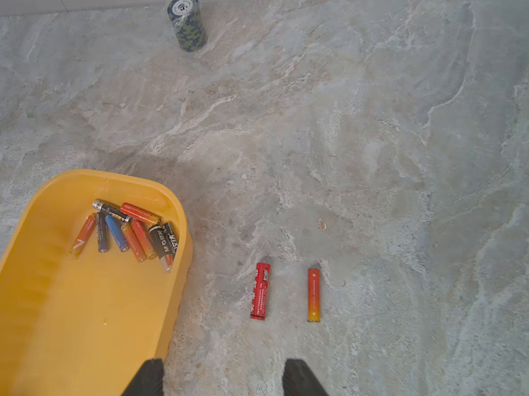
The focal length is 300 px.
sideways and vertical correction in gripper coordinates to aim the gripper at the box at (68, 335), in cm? left 16.0; down 16.3
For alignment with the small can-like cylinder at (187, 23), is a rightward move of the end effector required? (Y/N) N
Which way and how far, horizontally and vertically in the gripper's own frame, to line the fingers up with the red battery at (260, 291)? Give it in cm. right 3.4; down 10.3
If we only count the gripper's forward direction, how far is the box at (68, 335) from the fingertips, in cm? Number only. 15.4
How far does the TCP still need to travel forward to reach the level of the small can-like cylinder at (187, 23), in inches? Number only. 14.4
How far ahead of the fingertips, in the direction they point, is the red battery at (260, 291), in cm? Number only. 14.9
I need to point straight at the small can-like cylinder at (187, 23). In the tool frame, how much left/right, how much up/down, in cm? left 4.7; up 10.8
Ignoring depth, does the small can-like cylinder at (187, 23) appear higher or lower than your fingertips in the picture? higher
